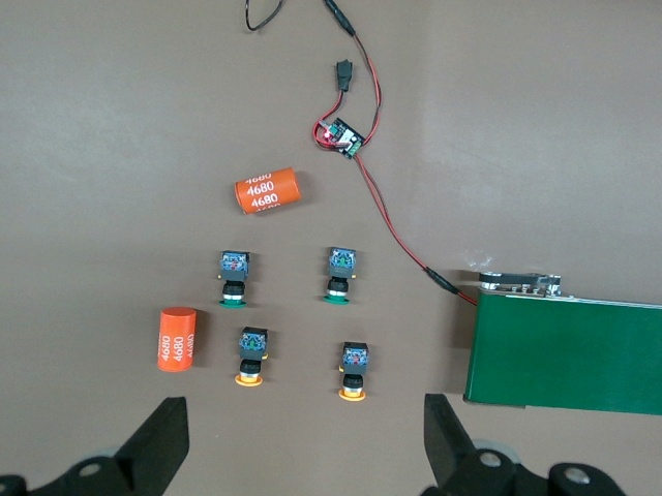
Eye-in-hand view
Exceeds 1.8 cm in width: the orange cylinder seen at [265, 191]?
Yes.
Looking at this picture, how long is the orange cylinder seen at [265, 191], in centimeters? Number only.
8.1
